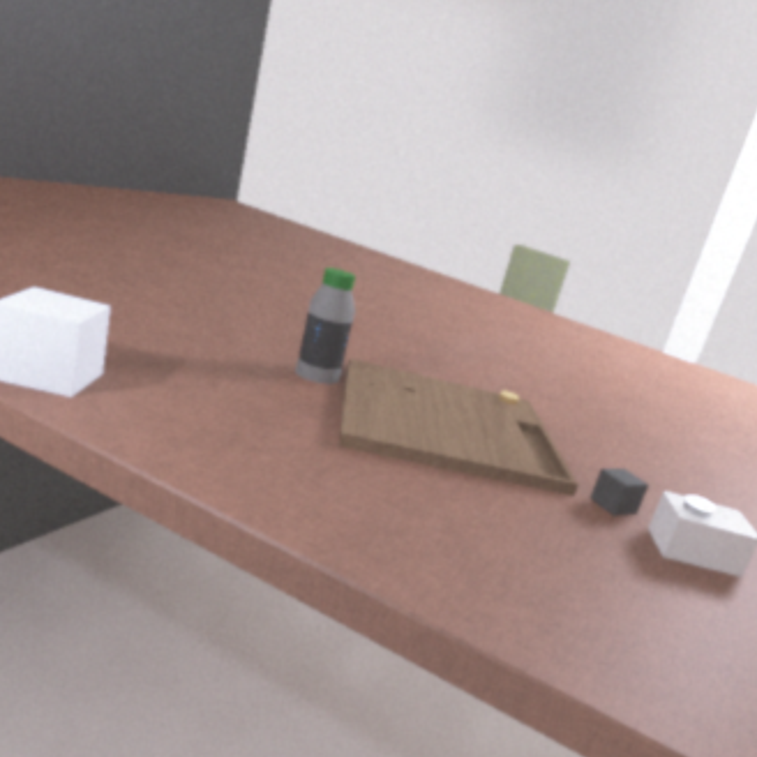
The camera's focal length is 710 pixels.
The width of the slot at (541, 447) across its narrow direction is 1.0 in.
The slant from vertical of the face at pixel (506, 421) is 89 deg.
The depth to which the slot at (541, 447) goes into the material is 0.4 in.
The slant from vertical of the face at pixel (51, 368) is 0 deg.
